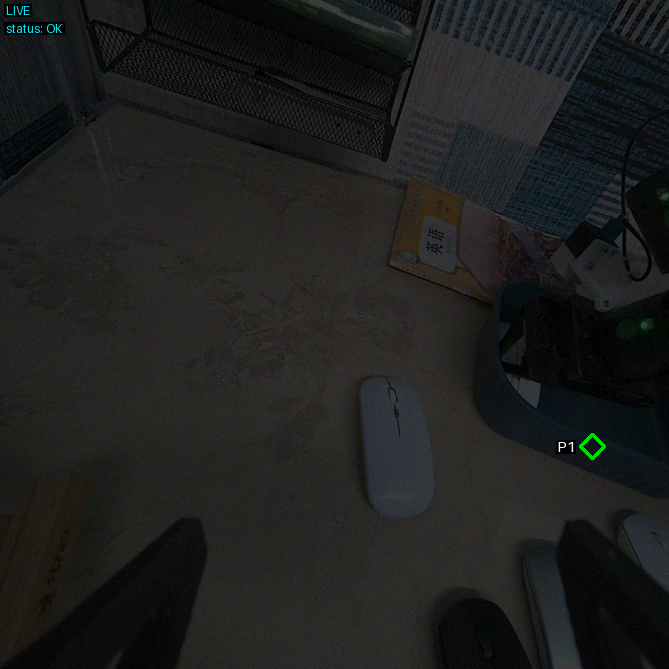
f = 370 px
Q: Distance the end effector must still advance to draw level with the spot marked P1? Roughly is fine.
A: 7 in
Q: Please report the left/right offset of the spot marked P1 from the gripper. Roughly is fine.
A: 7 in right
